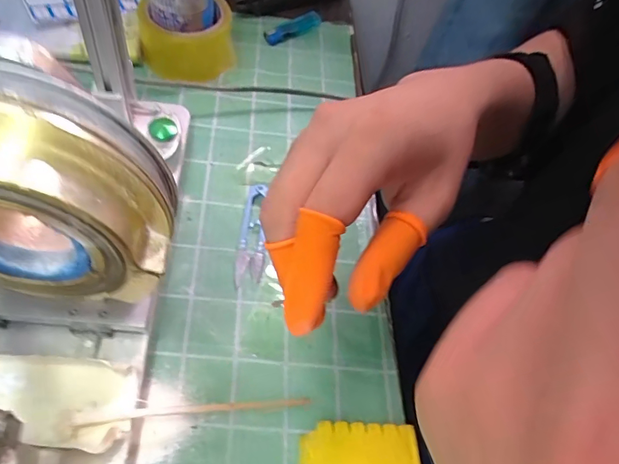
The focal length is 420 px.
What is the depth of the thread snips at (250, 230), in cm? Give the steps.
Opposite edges: (262, 184), (255, 286)
Real size ≈ 9.0 cm
Size in pixels = √((262 - 255)² + (286 - 184)²) = 102 px
Distance from the camera = focal length · real size / size in pixels = 420 · 9.0 / 102 = 37.1 cm
